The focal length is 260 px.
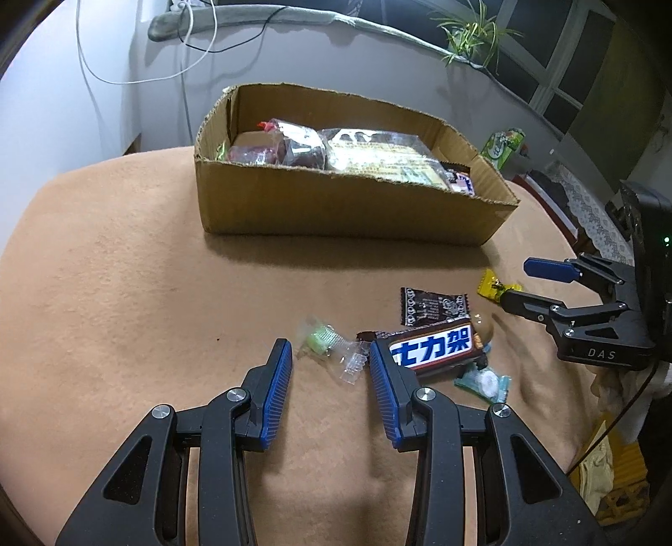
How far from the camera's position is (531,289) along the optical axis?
216mm

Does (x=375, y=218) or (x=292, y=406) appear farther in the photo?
(x=375, y=218)

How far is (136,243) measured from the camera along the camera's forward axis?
0.144 metres

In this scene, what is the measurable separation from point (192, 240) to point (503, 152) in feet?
3.141

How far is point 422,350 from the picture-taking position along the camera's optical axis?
0.128 metres

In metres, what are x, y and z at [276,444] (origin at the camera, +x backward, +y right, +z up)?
(-0.102, -0.026, -0.078)

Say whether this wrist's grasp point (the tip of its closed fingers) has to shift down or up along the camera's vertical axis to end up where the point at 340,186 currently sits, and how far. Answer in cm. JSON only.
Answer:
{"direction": "up", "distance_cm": 8.5}

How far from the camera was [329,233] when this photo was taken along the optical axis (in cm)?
17.8

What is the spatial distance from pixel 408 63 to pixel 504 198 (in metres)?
0.564

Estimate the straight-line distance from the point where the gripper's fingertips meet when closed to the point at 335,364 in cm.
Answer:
1.2

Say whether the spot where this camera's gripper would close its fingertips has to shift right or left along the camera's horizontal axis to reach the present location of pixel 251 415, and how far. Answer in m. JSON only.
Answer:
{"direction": "left", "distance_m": 0.024}

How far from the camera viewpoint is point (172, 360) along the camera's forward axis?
0.367 feet

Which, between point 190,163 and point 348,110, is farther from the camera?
point 348,110

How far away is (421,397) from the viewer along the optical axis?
0.073 m

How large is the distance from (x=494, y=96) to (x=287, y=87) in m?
0.786

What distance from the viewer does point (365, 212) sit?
0.527 feet

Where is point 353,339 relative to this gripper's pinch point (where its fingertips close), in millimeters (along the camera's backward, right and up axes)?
(-13, 13, 0)

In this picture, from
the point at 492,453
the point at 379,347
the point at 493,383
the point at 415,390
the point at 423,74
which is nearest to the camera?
the point at 492,453

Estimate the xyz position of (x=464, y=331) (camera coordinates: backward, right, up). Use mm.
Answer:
(-135, 78, -31)

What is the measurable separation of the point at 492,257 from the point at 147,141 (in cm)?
79.4

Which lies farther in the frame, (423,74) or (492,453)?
(423,74)

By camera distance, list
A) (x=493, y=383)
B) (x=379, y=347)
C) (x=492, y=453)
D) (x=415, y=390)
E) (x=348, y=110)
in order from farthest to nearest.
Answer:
(x=348, y=110), (x=493, y=383), (x=379, y=347), (x=415, y=390), (x=492, y=453)

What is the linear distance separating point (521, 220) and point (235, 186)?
382mm

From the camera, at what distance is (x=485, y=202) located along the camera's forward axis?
159 mm

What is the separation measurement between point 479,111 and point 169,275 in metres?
0.932

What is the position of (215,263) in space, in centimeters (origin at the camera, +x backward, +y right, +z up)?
(-15.2, -7.3, 0.9)

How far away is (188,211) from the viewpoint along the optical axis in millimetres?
171
